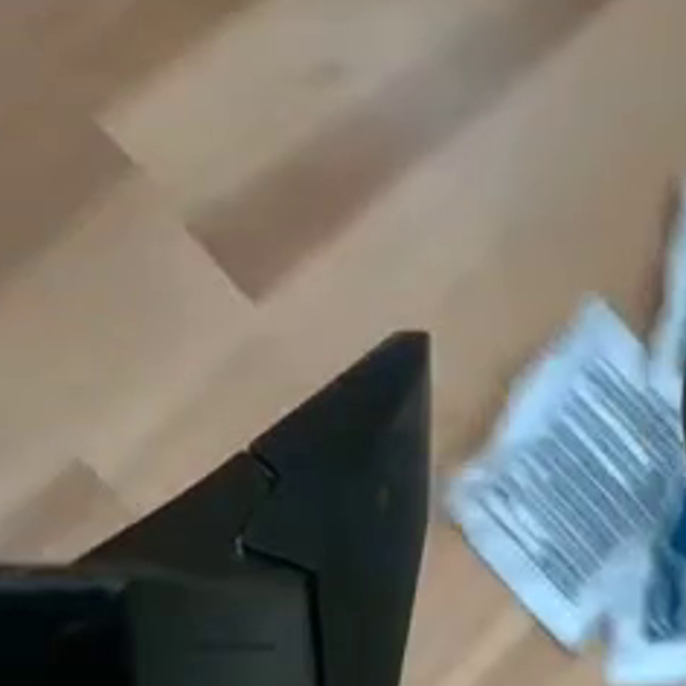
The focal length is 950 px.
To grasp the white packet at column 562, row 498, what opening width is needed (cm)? 4.9cm
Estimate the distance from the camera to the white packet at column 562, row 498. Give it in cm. 19.4cm
